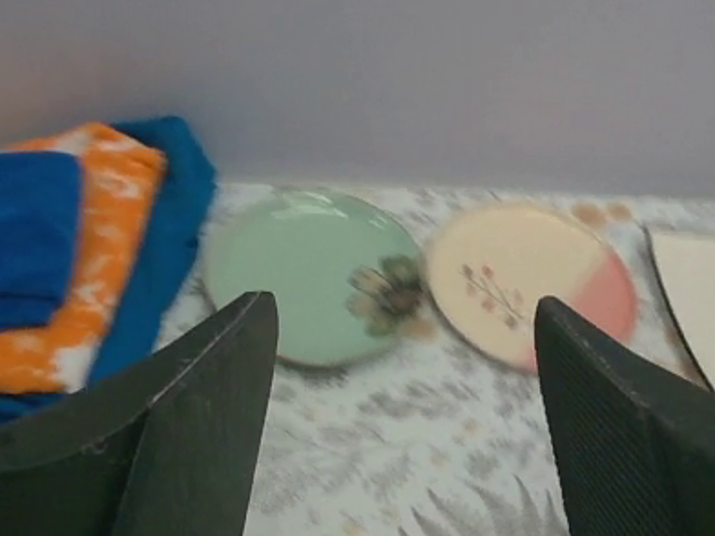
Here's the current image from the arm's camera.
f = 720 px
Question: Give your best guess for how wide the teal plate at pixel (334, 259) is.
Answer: 7.5 in

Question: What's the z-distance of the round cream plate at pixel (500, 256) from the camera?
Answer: 28.1 in

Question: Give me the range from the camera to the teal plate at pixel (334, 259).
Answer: 26.6 in

